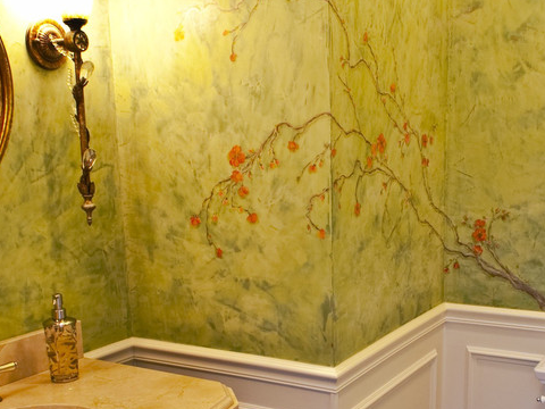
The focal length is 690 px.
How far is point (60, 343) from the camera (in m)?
1.621
